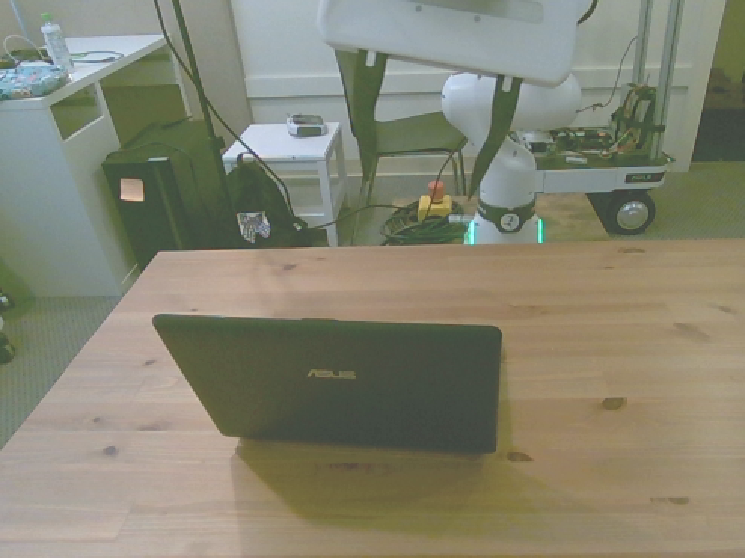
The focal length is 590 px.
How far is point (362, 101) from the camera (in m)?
0.462
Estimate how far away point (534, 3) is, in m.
0.430
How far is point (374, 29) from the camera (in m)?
0.443
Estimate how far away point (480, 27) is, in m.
0.435
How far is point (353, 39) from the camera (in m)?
0.447
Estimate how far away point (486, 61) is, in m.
0.440
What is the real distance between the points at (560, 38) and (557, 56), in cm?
1.3
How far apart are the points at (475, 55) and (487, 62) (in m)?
0.011
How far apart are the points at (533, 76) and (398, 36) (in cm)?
10.5
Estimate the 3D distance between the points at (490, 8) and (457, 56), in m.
0.041
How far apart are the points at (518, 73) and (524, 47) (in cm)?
1.8
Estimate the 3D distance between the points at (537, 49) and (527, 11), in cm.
2.8
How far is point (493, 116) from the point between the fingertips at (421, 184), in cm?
7.8
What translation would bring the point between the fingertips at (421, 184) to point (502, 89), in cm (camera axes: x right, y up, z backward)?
6.2, 6.6, 3.2
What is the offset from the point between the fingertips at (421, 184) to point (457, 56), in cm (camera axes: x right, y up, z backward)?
2.7, 8.9, 4.0
